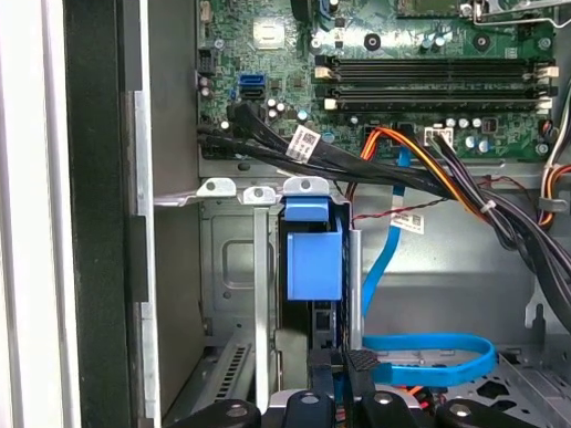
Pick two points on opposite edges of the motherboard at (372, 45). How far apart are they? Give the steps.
Physical span ≈ 24.3 cm
Edge pixels: (198, 45), (552, 45)
Span in pixels = 552 - 198 = 354 px
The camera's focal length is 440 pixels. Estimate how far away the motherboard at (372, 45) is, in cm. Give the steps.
Depth = focal length · physical span / span in pixels = 440 · 24.3 / 354 = 30.2 cm
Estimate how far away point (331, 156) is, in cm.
24.2
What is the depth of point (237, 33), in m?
0.302
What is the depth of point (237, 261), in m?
0.325
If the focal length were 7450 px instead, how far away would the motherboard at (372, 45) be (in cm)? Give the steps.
Depth = focal length · physical span / span in pixels = 7450 · 24.3 / 354 = 511.4 cm
